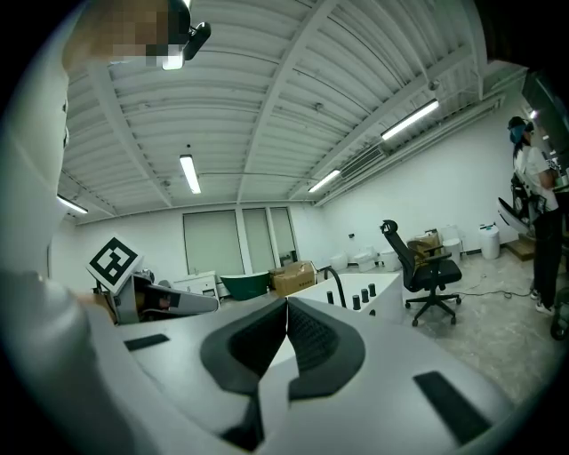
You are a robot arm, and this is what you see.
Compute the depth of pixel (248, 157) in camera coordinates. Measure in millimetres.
About 2177 mm.

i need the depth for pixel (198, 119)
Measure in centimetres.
About 135.5 cm.

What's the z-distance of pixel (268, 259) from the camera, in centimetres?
About 421.4 cm.

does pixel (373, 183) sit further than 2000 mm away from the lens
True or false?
True.

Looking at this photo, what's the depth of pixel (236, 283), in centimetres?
About 296.4 cm.

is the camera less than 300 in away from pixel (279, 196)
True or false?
True.

